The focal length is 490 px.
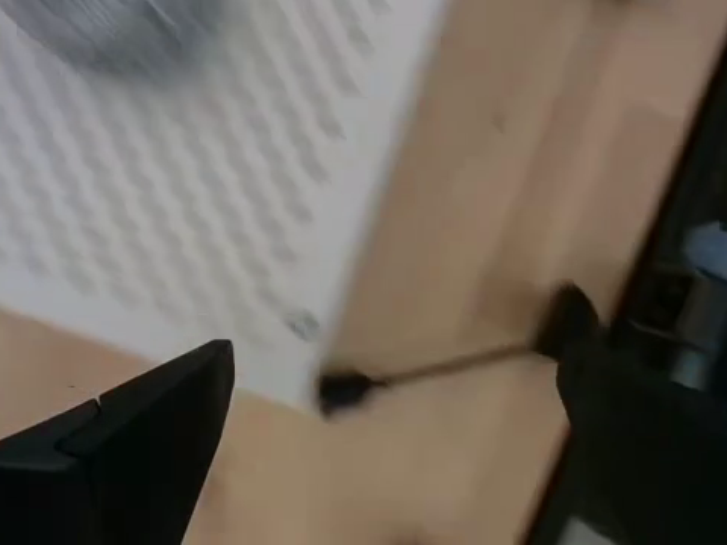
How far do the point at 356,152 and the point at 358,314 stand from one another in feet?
0.562

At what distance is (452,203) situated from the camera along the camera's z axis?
1.115 ft

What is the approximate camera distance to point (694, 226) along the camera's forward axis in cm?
35.1

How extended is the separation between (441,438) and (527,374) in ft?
0.248

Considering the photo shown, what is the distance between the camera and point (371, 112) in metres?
0.181

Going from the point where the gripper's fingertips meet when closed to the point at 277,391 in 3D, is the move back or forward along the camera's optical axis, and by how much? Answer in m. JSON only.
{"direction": "forward", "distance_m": 0.073}

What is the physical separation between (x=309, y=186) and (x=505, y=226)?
0.665 ft

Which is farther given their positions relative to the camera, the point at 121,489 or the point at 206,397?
the point at 206,397

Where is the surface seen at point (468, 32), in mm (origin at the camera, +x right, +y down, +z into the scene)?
(72, -164, 338)

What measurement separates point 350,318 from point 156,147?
19.1 centimetres

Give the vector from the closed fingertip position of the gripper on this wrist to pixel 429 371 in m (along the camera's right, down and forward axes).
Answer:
(0.039, 0.049, 0.232)

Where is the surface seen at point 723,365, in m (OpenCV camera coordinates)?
(0.414, 0.107, 0.570)

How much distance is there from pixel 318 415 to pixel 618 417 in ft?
0.883

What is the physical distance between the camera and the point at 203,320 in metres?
0.178

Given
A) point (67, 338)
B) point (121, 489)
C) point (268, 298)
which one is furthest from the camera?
point (67, 338)

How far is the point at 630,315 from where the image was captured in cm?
34.5

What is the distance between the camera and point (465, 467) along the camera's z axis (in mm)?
346

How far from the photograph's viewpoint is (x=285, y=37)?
6.98 inches

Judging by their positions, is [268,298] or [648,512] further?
[268,298]

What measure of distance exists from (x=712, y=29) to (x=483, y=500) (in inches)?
14.65

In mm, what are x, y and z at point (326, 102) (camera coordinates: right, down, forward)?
(-14, -62, 179)

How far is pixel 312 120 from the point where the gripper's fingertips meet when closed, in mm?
106

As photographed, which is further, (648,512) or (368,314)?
(368,314)

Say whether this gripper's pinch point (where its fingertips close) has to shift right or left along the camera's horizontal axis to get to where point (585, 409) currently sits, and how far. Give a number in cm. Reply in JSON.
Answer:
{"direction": "right", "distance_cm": 3.7}

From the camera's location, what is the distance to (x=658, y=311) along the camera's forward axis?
32.5 centimetres

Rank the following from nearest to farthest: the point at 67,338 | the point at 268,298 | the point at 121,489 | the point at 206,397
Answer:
the point at 121,489
the point at 206,397
the point at 268,298
the point at 67,338

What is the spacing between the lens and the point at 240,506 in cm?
33.1
